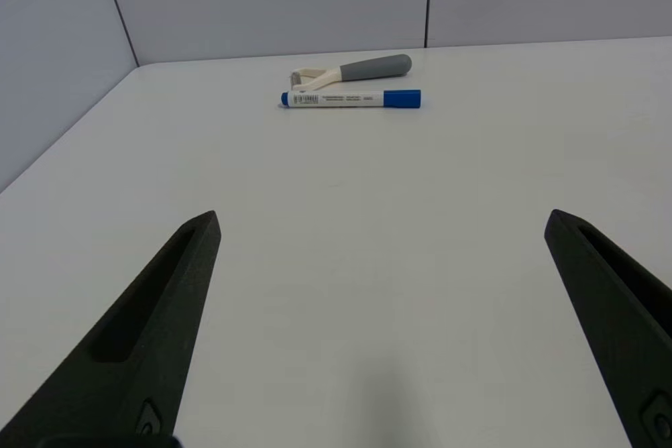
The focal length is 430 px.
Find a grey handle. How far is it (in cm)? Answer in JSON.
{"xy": [392, 66], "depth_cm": 50.9}
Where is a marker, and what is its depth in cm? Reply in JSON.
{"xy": [341, 98], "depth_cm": 45.1}
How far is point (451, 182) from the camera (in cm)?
34.1
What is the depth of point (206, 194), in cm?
34.4
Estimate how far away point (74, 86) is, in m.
0.47
